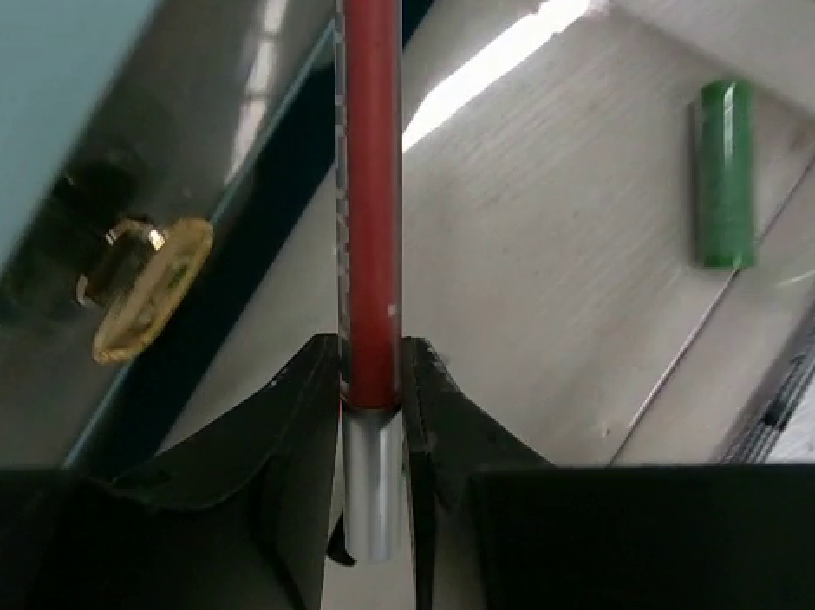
farther target (the green tube located at column 727, row 174, the thin red pencil located at column 368, row 163) = green tube
the green tube located at column 727, row 174 max extent (centimeters) = 7
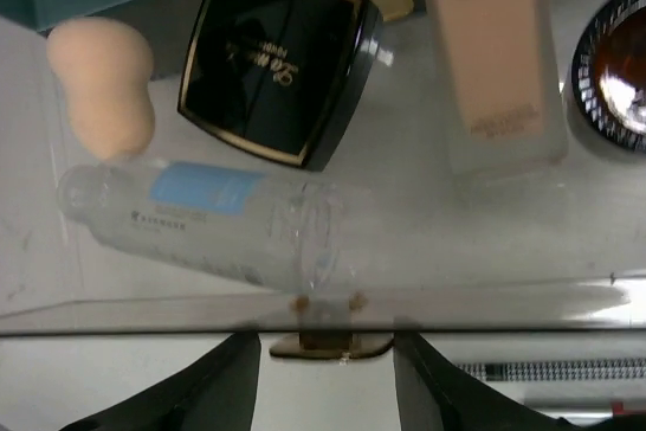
farther target (the beige sponge located at column 101, row 83, the beige tube located at column 493, row 71) = beige sponge
the beige sponge located at column 101, row 83 max extent (centimeters) = 5
